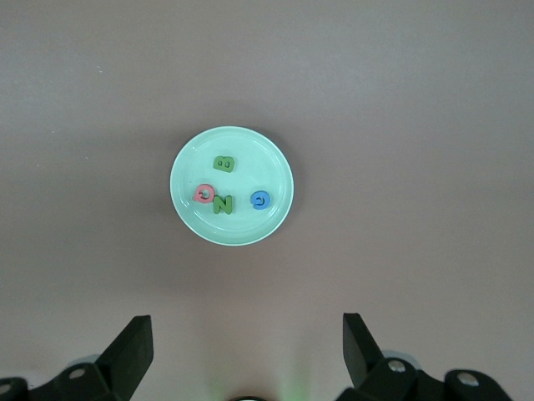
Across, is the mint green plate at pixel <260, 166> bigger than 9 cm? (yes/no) yes
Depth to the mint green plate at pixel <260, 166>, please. Looks like 52.8 cm.
